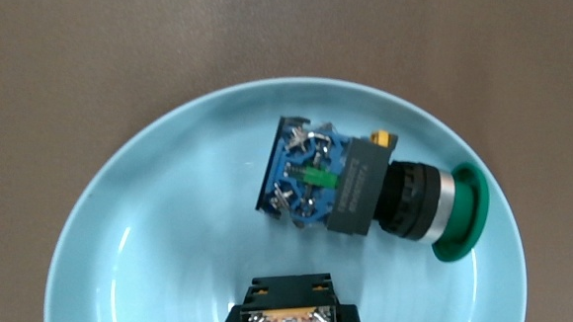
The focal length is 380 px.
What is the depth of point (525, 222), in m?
0.17
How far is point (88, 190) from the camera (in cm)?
12.8
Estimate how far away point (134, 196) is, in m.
0.14
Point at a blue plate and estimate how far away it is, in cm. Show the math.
Location: (165, 241)
Edge pixels: (60, 237), (518, 232)
Size in pixels = √((518 − 60)² + (237 − 232)²) = 458 px
Real size ≈ 16.9 cm
Depth = focal length × real size ÷ size in pixels = 380 × 16.9 ÷ 458 = 14.0 cm
